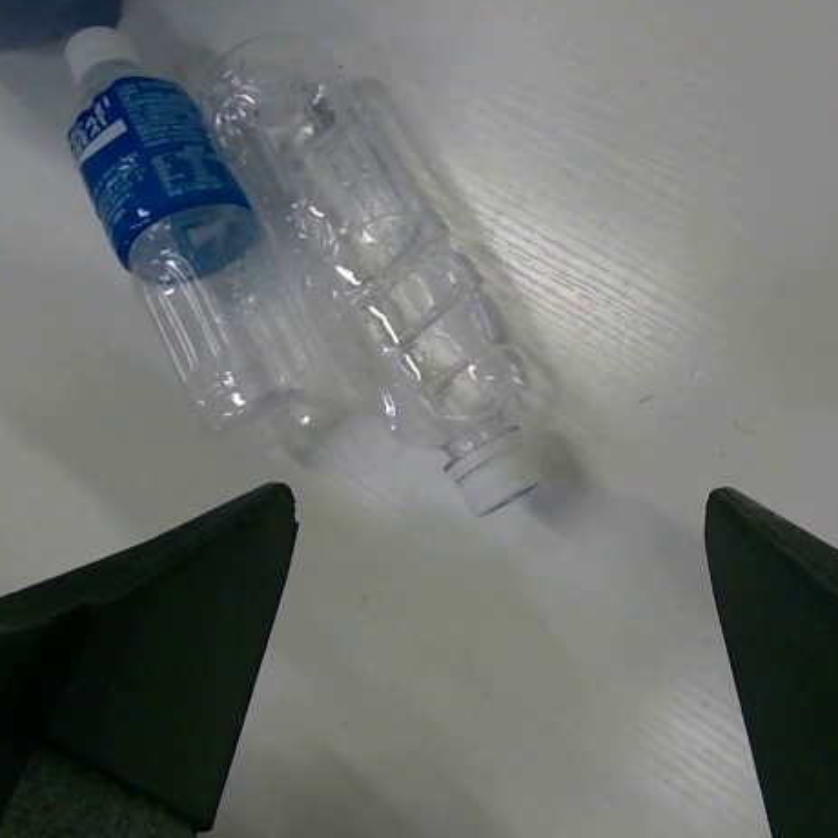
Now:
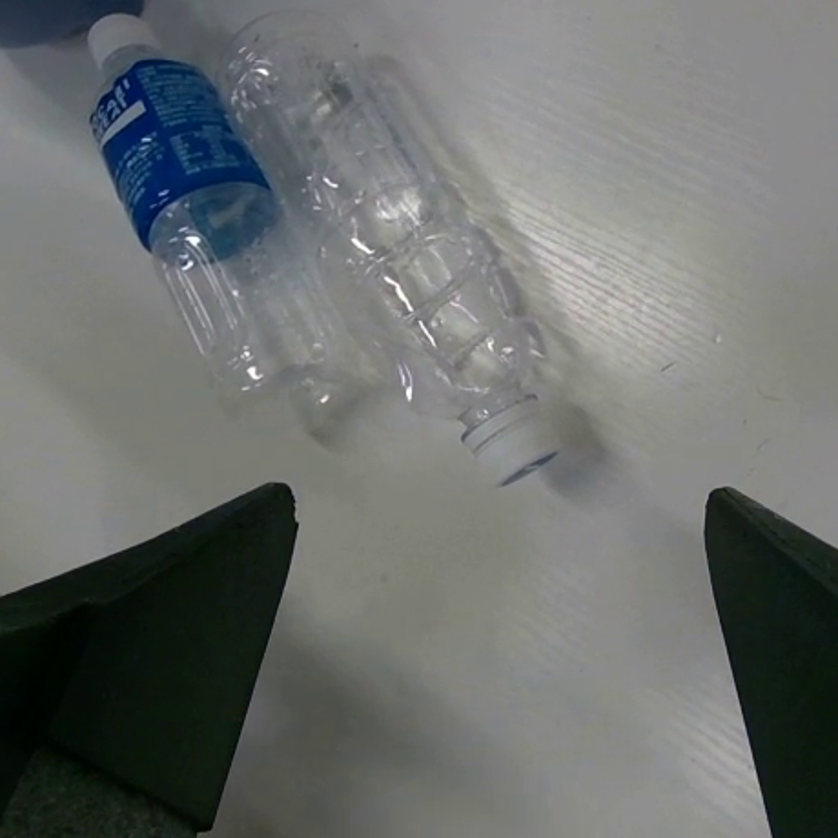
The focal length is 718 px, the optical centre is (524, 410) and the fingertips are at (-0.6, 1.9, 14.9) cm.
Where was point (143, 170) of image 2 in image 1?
[123, 190]
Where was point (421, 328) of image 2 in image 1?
[406, 359]
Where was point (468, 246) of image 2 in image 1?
[451, 274]
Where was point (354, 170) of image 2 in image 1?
[340, 200]
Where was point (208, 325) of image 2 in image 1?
[190, 349]
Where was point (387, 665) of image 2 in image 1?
[367, 685]
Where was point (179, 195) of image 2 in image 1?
[160, 217]
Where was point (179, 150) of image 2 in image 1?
[161, 171]
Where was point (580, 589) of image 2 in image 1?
[559, 613]
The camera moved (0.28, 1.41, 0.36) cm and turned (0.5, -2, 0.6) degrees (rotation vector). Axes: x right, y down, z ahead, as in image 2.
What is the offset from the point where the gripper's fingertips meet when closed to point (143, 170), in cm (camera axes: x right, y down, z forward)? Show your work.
In image 1: (123, 190)
Lens distortion: small
With the camera's turn undone = (123, 190) rotated by (-0.5, 2, -0.6) degrees = (154, 205)
Parallax in y = 205 − 170 = 35 px
Pixels from centre = 205 − 410 = -205 px
Depth = (focal length × move down − pixels from centre × move ahead) ÷ parallax = (718 × 1.41 − (-205) × 0.36) ÷ 35 = (1012.38 − (-73.8)) ÷ 35 = 1086.18 ÷ 35 = 31.0 cm
Right of the camera ≈ -16.7 cm
Down from the camera ≈ -10.5 cm
From the fingertips = (right, down, depth) − fingertips = (-16.7, -10.5, 31.0) − (-0.6, 1.9, 14.9) = (-16.1, -12.4, 16.1) cm
Between the fingers? no
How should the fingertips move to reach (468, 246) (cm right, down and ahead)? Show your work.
In image 1: (451, 274)
Lens distortion: small
With the camera's turn undone = (451, 274) rotated by (-0.5, 2, -0.6) degrees = (475, 282)
Parallax in y = 282 − 246 = 36 px
Pixels from centre = 282 − 410 = -128 px
Depth = (focal length × move down − pixels from centre × move ahead) ÷ parallax = (718 × 1.41 − (-128) × 0.36) ÷ 36 = (1012.38 − (-46.08)) ÷ 36 = 1058.46 ÷ 36 = 29.4 cm
Right of the camera = (x − centre x) × depth ÷ focal length = (468 − 524) × 29.4 ÷ 718 = -2.3 cm
Down from the camera = (y − centre y) × depth ÷ focal length = (246 − 410) × 29.4 ÷ 718 = -6.7 cm
From the fingertips = (right, down, depth) − fingertips = (-2.3, -6.7, 29.4) − (-0.6, 1.9, 14.9) = (-1.7, -8.6, 14.5) cm
Between the fingers? no
